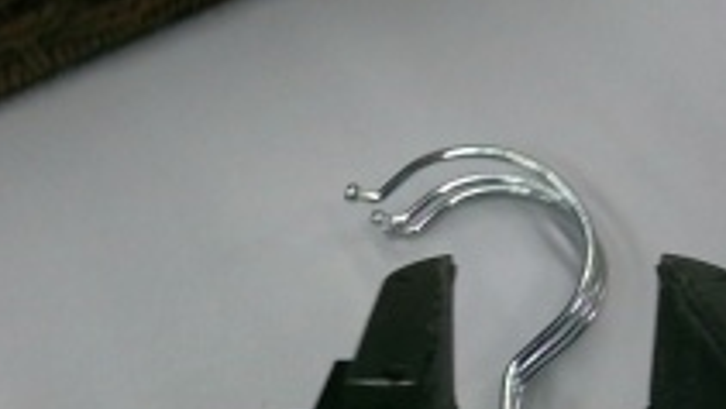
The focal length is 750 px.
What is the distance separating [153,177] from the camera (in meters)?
0.204

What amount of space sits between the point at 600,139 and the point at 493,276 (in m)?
0.045

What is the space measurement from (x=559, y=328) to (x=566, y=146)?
1.92 inches

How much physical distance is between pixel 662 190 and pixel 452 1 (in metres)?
0.083

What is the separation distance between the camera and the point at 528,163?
0.588ft

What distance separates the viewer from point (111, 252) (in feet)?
0.639

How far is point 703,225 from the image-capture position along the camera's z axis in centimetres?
16.0

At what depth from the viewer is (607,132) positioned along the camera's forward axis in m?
0.179

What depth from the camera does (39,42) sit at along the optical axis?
0.215m

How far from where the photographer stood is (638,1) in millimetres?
199

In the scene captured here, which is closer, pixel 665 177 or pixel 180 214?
pixel 665 177

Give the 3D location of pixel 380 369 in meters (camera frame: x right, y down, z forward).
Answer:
(0.002, 0.017, 0.077)

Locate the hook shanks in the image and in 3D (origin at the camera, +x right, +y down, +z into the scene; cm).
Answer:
[548,335], at (4.0, 2.8, 15.5)

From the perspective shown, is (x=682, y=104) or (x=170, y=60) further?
(x=170, y=60)

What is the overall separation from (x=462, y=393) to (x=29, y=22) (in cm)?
14.5

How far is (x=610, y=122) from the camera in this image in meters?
0.181

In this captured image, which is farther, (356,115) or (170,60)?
(170,60)

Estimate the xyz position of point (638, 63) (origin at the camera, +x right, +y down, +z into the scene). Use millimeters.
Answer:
(71, -37, 188)
